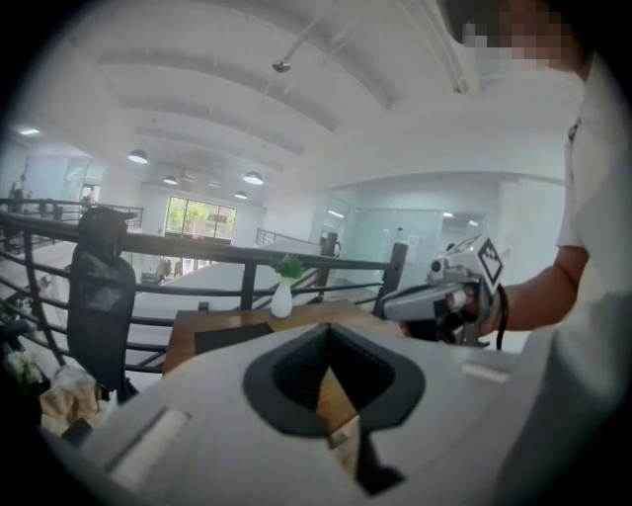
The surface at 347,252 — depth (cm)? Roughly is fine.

484 cm

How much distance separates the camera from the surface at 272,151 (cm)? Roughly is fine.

400 cm

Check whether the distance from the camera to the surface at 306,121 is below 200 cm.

no

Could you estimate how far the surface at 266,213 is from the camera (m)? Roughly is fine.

6.15 m

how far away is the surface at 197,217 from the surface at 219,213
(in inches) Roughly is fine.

37 in

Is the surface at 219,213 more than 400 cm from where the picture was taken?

yes

